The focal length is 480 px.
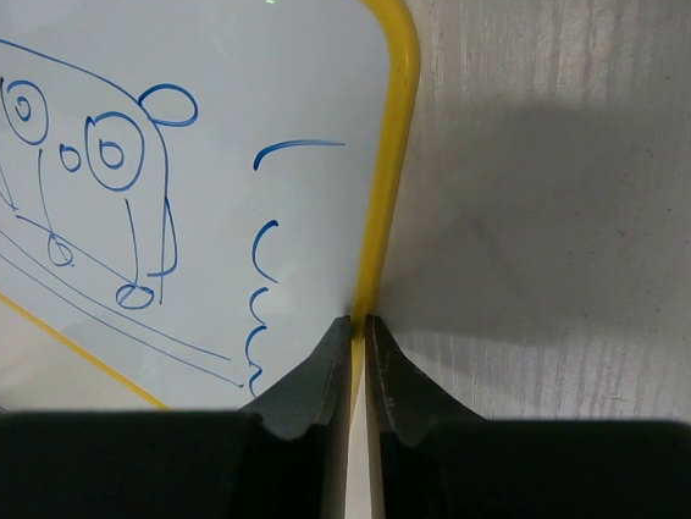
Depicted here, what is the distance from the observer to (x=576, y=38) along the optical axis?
0.094 m

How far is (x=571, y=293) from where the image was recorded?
116 mm

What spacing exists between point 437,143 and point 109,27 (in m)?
0.119

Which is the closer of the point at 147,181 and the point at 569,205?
the point at 569,205

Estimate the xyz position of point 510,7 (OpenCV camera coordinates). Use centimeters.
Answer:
(3.4, -5.2, 9.8)

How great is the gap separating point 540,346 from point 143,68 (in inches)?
5.94

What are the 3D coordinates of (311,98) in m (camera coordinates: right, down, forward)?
(-0.009, -0.044, 0.132)

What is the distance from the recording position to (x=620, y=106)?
0.095 meters

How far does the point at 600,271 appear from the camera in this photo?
11.0cm

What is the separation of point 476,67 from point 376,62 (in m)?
0.025

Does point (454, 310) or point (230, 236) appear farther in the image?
point (230, 236)

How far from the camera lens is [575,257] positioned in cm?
11.2

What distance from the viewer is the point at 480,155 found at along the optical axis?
0.114 meters

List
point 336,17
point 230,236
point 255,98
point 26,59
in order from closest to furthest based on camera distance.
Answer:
1. point 336,17
2. point 255,98
3. point 230,236
4. point 26,59

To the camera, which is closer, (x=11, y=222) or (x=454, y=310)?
(x=454, y=310)

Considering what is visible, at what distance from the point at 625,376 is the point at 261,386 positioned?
0.447ft

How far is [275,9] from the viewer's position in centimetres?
12.6

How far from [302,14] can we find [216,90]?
3.9cm

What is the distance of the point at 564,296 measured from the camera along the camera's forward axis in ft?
0.384

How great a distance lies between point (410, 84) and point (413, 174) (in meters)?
0.022

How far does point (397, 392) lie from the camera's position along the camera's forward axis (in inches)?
3.44

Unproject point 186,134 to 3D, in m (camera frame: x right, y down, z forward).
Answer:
(-0.053, -0.042, 0.162)

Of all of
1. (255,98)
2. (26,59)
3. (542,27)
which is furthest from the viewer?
(26,59)
